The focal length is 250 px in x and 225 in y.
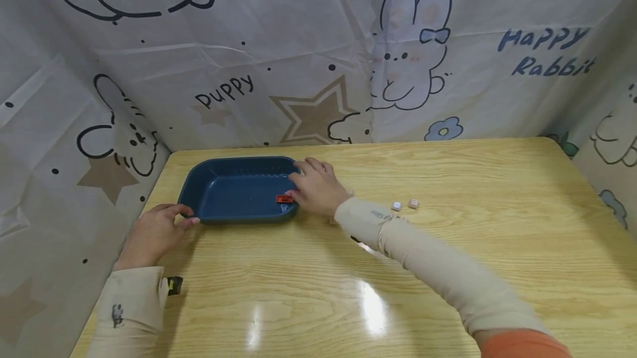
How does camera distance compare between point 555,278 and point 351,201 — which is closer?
point 351,201

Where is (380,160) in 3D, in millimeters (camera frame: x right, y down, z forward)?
(142, -51, 620)

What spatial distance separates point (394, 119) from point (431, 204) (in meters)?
0.237

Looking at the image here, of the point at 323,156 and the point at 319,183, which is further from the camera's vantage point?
the point at 323,156

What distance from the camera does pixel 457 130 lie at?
0.624 m

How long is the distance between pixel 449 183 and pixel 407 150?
0.135 metres

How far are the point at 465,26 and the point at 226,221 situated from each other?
0.616m

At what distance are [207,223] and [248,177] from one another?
15.7 cm

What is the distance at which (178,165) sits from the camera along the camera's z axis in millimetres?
633

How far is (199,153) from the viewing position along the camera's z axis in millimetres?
634

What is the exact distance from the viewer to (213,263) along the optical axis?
47.7 centimetres

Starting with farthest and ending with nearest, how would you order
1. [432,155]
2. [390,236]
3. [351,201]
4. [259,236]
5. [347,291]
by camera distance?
[432,155] > [259,236] > [347,291] > [351,201] > [390,236]

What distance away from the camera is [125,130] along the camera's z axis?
0.543 meters

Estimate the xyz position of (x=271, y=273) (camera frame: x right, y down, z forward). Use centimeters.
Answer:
(-9.8, 19.6, 46.3)

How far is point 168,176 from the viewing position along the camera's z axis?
0.622 m

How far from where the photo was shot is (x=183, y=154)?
25.67 inches

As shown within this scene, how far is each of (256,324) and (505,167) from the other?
64.4 cm

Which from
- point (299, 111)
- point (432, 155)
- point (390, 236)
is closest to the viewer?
point (390, 236)

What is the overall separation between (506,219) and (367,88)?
16.33 inches

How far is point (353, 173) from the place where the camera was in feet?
1.952

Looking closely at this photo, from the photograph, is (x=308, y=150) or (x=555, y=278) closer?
(x=555, y=278)

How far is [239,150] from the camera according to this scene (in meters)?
0.638

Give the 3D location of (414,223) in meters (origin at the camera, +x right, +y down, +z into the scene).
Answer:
(0.186, 0.102, 0.510)
